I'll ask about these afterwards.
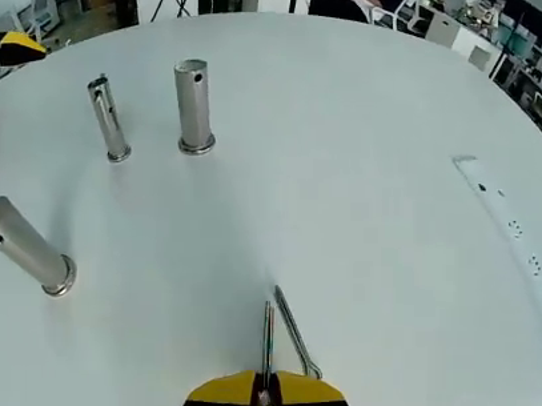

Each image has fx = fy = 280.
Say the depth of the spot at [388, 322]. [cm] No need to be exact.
14 cm
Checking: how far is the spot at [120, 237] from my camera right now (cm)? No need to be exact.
15 cm
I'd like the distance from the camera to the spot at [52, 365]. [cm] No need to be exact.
9 cm
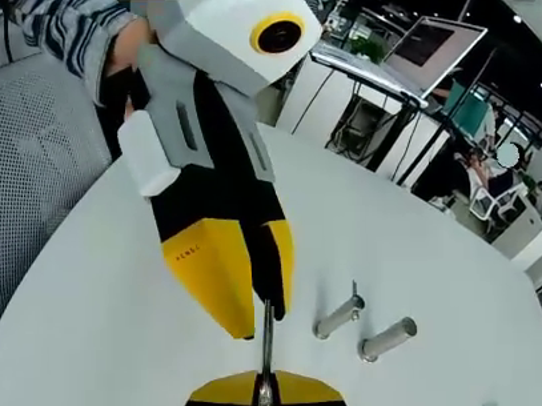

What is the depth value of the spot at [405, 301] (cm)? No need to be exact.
32 cm
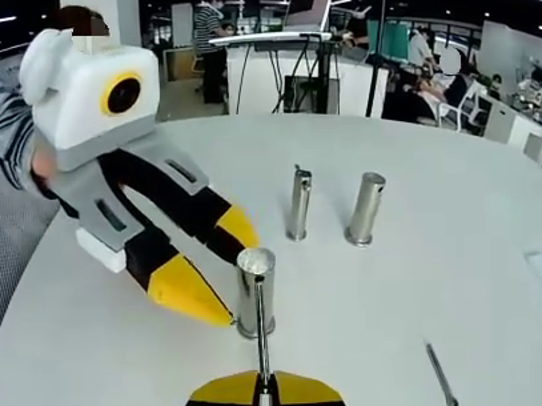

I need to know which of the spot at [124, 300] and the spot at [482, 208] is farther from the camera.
The spot at [482, 208]
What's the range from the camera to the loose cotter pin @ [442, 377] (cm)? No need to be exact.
14 cm
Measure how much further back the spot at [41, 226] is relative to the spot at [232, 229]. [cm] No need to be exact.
9 cm
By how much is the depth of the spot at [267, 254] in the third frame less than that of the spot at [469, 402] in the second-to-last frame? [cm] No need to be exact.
9 cm
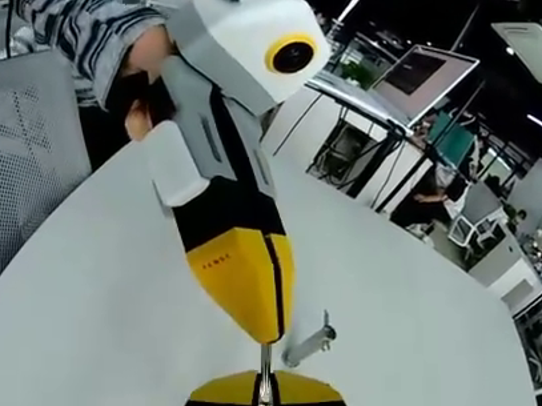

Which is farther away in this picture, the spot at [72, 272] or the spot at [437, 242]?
The spot at [437, 242]
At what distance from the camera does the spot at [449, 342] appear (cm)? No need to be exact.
37 cm
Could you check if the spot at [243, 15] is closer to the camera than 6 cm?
No
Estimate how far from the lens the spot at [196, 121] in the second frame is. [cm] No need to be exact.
12 cm
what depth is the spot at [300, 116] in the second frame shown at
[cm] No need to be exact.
209 cm
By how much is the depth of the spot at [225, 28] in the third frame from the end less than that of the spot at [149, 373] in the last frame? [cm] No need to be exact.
6 cm
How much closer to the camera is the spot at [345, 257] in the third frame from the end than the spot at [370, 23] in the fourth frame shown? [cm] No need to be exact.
361 cm
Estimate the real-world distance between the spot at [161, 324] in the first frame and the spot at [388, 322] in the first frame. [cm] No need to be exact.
12 cm
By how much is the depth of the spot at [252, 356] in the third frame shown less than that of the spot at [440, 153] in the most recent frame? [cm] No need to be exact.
136 cm
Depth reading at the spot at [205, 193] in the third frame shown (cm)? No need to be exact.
18 cm
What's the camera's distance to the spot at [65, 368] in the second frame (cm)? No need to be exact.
14 cm
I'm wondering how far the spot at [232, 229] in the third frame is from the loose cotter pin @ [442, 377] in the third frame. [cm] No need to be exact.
17 cm
